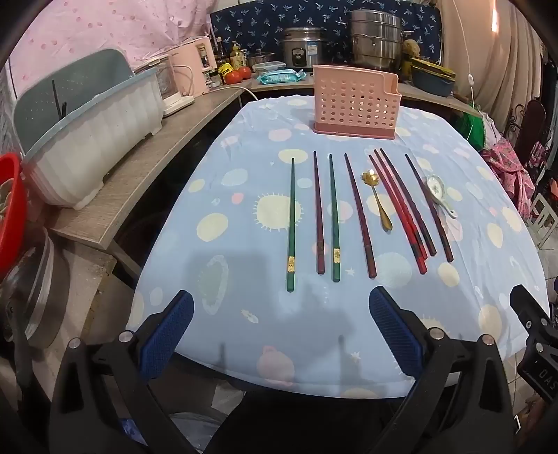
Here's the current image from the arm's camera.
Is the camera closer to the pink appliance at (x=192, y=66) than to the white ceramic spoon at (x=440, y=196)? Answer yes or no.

no

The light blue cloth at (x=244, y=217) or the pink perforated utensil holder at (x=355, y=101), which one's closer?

Going with the light blue cloth.

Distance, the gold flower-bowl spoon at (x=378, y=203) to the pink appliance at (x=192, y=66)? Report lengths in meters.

My estimate is 0.800 meters.

